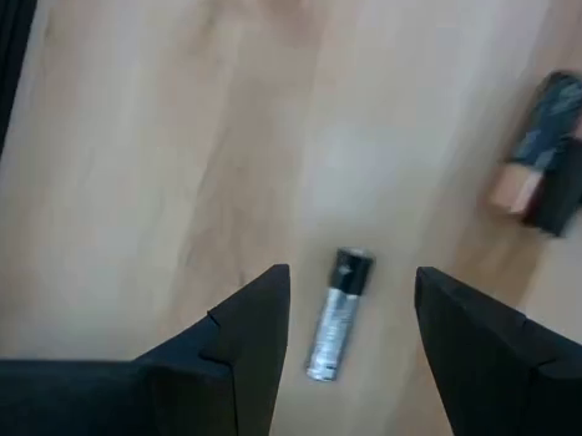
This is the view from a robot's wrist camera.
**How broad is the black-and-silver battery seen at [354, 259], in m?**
0.013m.

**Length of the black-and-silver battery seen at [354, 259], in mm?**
55mm.

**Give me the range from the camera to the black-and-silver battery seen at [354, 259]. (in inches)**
6.1in.

